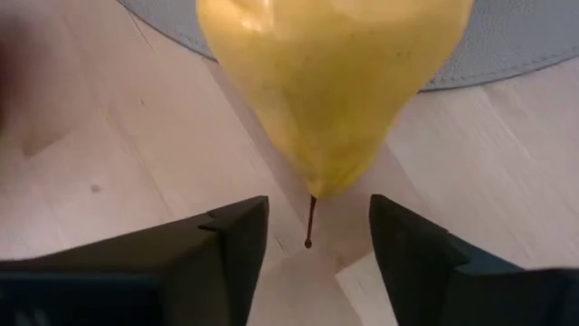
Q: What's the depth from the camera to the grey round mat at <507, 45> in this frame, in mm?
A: 118
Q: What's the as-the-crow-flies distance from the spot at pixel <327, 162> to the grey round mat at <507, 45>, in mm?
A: 94
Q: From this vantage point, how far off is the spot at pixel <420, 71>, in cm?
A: 8.3
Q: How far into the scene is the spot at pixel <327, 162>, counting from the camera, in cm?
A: 9.3
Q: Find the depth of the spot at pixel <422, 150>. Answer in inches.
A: 4.6
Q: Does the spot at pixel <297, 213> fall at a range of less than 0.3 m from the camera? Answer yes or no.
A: Yes
